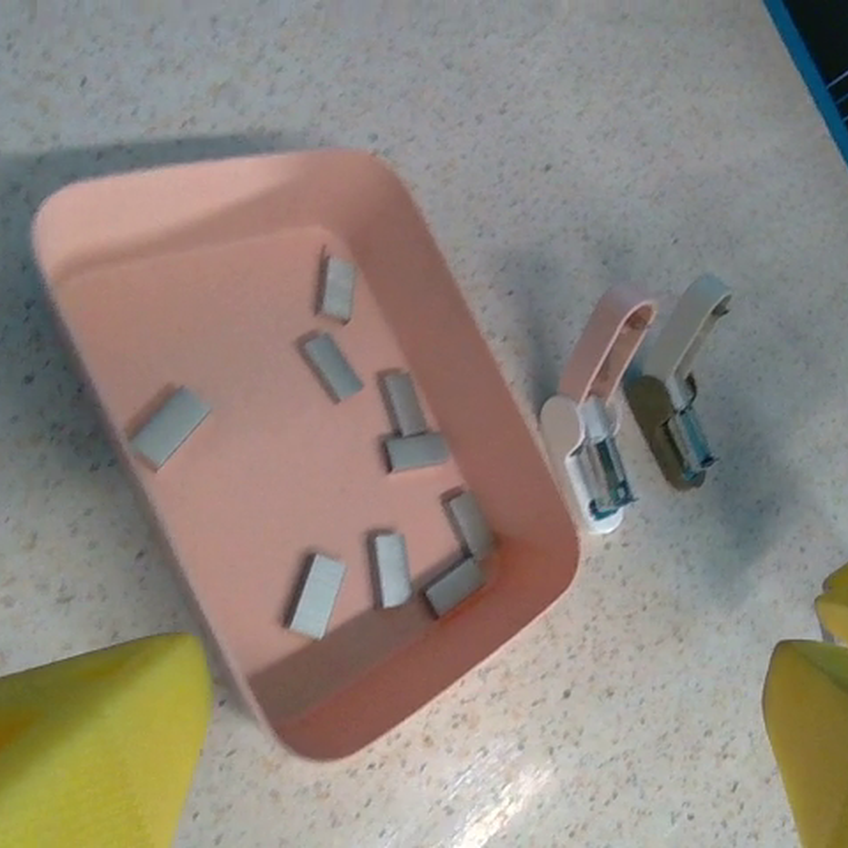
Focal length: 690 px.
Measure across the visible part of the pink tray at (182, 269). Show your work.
Physical size ≈ 18.2 cm
Edge pixels: (186, 167), (447, 684)
Size in pixels = sqrt((447 - 186)^2 + (684 - 167)^2) = 579 px
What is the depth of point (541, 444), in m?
0.321
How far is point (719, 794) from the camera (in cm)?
31.8
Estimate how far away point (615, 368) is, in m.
0.303
